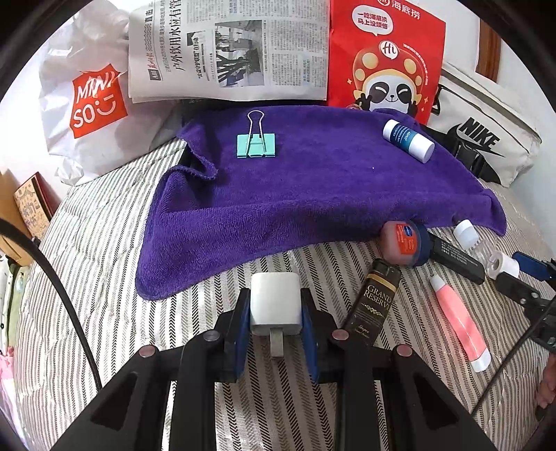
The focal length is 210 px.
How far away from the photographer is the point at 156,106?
210 millimetres

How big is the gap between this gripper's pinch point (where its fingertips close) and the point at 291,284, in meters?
0.031

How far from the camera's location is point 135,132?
210 mm

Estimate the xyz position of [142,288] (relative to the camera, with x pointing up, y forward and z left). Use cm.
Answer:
(-3.2, 12.2, 8.9)

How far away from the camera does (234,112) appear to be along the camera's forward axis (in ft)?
0.791

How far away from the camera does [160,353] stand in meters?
0.067

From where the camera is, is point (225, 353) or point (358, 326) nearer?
point (225, 353)

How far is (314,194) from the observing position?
0.179 metres

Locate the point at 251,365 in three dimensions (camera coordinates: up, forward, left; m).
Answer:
(-0.069, 0.102, 0.013)

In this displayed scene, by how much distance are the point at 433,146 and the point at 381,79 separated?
0.134 m

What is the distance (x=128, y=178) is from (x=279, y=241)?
0.728 feet

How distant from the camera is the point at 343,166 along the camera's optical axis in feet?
0.686

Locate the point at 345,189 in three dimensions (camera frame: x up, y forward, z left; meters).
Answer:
(0.046, 0.184, -0.065)

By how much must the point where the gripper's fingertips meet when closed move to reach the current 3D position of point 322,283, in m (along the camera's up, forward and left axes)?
(0.007, 0.002, -0.031)

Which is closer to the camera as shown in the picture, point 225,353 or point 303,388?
point 225,353

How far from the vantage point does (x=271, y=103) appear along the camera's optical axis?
0.247 metres

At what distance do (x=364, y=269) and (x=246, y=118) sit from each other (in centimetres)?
23.3

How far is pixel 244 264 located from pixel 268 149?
5.36 inches

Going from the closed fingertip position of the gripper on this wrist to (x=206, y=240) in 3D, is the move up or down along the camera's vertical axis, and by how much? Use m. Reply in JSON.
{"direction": "up", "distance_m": 0.035}

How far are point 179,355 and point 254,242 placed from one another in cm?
8.3

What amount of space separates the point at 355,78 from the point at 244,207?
286mm

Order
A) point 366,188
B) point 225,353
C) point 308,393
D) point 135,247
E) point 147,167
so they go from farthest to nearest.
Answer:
point 147,167 > point 366,188 > point 135,247 > point 308,393 > point 225,353

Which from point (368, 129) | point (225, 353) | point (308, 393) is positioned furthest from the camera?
point (368, 129)

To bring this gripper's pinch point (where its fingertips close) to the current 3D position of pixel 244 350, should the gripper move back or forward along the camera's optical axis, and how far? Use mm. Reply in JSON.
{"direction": "back", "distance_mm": 50}

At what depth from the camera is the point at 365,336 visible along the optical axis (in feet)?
0.332

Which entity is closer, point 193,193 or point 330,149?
point 193,193

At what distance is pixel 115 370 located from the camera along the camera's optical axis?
0.292ft
